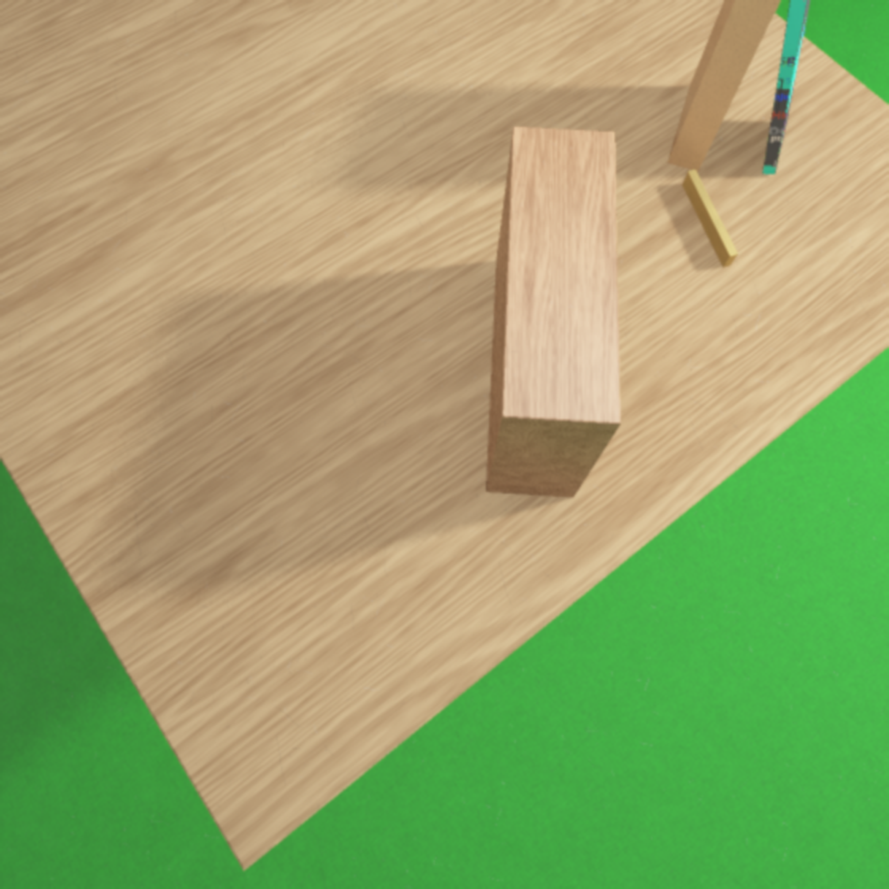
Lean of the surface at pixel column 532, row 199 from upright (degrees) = 90
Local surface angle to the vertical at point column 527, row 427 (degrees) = 0
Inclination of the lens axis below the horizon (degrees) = 70
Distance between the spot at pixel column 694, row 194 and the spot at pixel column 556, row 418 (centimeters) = 40.1
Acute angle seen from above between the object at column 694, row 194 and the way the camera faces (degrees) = 18
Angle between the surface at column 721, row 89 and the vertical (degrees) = 0
